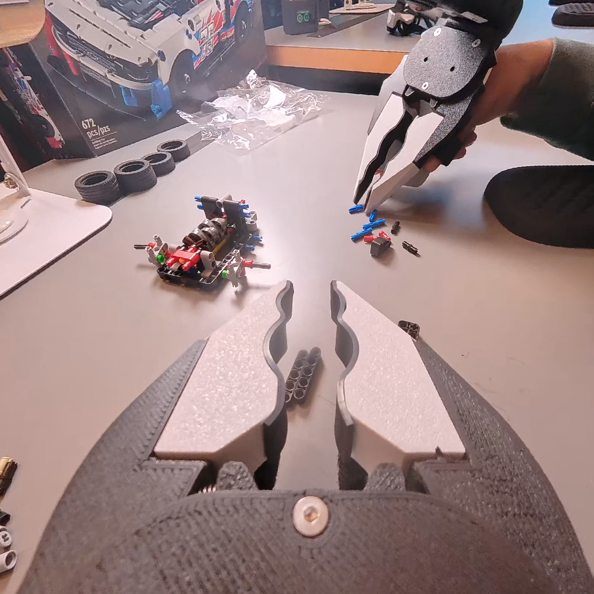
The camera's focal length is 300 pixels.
Which of the black beam near <303, 376> and the surface at <89, 57> is at the greater distance from the camera?
surface at <89, 57>
Estimate how far from the lens the surface at <26, 278> is. (in centimeters)
29.0
Need depth of the half-built car near <207, 243> from the camera. (in centimeters)
26.8
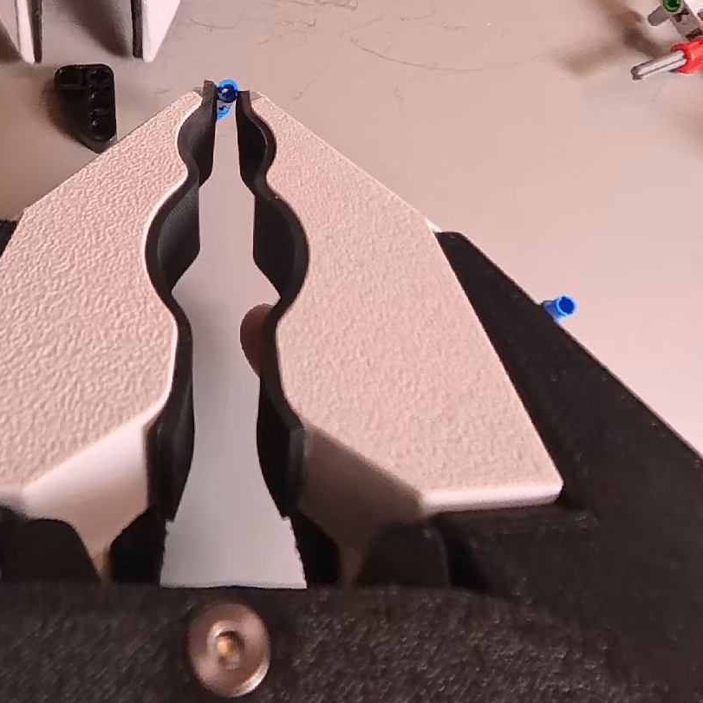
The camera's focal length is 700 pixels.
Which of the surface at <132, 530> and the surface at <344, 433> is at the greater distance from the camera?
surface at <132, 530>
Estimate how far from the lens the surface at <24, 291> is. (in centimeters)
8.0
Need depth of the surface at <522, 88> from the camera. (in centimeters)
20.4
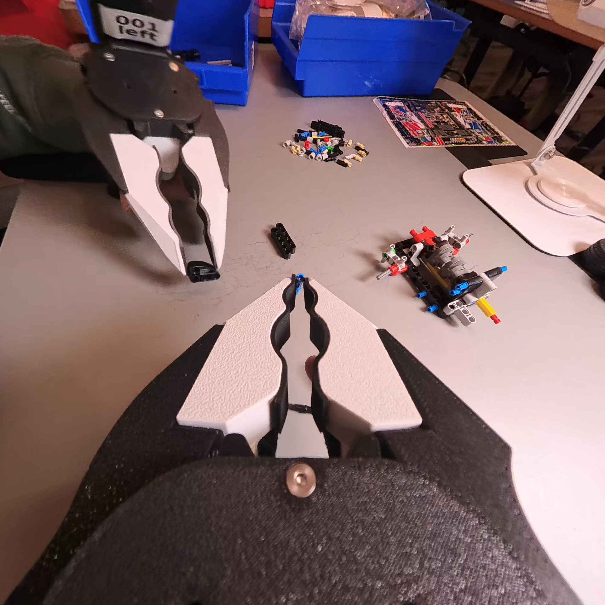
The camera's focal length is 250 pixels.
Which of the partly built model near <442, 271> and the surface at <137, 179> is at the greater distance from the camera?
partly built model near <442, 271>
Estimate how far from the lens the table near <98, 327> is. (in centimeters)
20.0
Need depth of the surface at <509, 297> from the camera. (in centimeters)
25.1
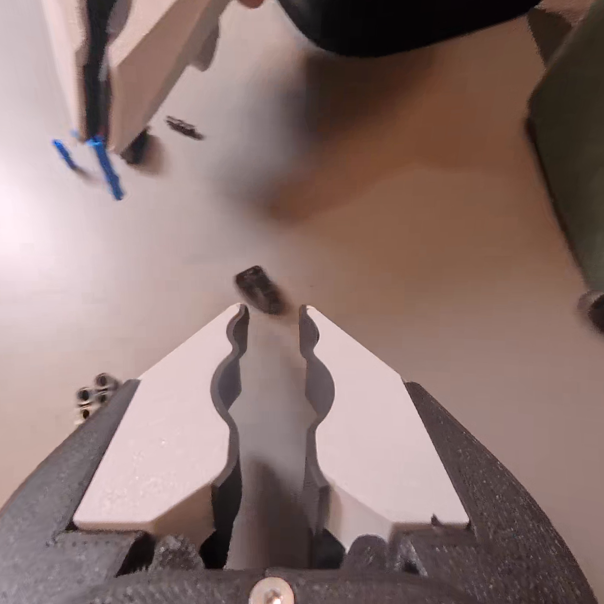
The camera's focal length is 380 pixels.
Which of the surface at <312, 144> and the loose blue pin near <64, 153> is at the greater distance from the camera?
surface at <312, 144>
Estimate how far from the lens the surface at <297, 133> is. (in centimeters)
22.3
Need depth of the surface at <118, 131> from the camera. (in centimeters)
12.6
